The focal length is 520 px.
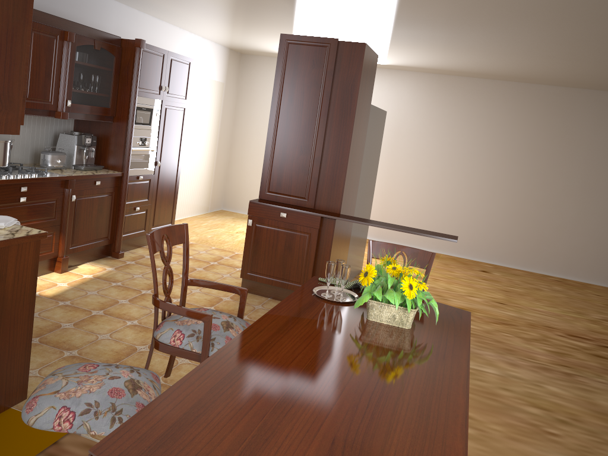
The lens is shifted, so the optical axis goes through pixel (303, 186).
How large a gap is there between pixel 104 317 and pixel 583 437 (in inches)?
118

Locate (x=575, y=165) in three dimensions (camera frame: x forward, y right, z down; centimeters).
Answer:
(678, 350, -27)

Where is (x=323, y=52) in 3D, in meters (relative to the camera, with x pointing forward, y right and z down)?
(4.26, 0.16, -1.08)

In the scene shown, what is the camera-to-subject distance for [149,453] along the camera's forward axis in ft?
3.52

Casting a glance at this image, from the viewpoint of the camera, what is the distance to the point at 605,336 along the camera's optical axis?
15.4 ft

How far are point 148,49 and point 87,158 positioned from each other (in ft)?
3.85

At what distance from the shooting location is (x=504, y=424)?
2906 millimetres

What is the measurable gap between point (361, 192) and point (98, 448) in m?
4.10

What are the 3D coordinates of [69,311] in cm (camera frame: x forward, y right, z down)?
(357, -160, 85)

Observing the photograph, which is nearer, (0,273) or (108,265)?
(0,273)

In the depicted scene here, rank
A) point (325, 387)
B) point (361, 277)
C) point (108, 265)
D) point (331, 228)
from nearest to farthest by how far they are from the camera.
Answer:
point (325, 387) → point (361, 277) → point (331, 228) → point (108, 265)

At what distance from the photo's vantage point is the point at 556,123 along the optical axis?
6.82m

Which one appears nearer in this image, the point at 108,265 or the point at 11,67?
the point at 11,67

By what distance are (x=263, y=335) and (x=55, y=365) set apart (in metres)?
1.70

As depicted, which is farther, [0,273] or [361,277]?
[0,273]

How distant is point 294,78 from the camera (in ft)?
14.3

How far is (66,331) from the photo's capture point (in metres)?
3.26

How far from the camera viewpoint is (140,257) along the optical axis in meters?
5.07

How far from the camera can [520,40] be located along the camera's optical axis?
175 inches

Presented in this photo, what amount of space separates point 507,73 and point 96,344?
543 cm

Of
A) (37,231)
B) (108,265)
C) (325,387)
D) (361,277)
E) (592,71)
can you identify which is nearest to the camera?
(325,387)

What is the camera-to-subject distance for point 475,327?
14.6ft

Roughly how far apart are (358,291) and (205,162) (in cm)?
554
